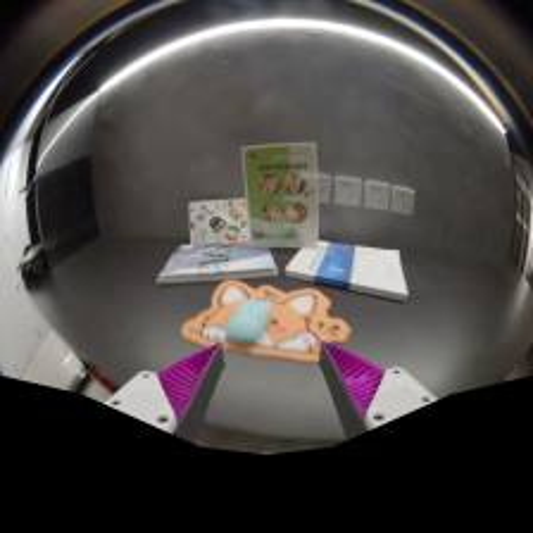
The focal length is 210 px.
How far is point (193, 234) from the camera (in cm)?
67.8
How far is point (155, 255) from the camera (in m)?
0.627
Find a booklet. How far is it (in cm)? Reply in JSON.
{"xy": [279, 179], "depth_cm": 55.1}
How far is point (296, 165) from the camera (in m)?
0.522
